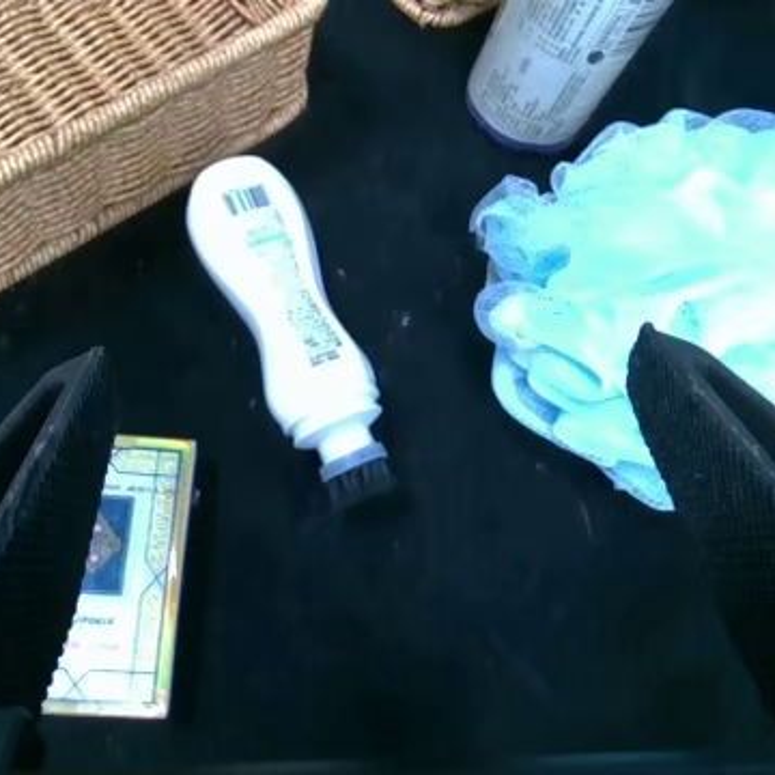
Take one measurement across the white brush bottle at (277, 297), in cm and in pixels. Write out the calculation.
True size ≈ 13.7 cm
Opposite edges: (219, 161), (352, 470)
Apparent size = √((352 - 219)² + (470 - 161)²) = 336 px
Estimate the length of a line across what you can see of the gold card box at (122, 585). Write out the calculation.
True size ≈ 9.6 cm
Opposite edges: (106, 718), (141, 436)
Apparent size = √((141 - 106)² + (718 - 436)²) = 284 px
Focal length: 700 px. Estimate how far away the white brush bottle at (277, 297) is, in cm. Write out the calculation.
Depth = focal length × true size / apparent size = 700 × 13.7 / 336 = 28.5 cm
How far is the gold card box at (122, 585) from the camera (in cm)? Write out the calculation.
Depth = focal length × true size / apparent size = 700 × 9.6 / 284 = 23.7 cm
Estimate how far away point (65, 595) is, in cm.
9.9
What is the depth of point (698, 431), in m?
0.100
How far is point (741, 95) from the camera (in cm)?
38.6
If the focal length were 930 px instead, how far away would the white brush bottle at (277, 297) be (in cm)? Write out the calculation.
Depth = focal length × true size / apparent size = 930 × 13.7 / 336 = 37.9 cm
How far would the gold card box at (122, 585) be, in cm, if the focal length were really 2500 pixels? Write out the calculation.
Depth = focal length × true size / apparent size = 2500 × 9.6 / 284 = 84.5 cm
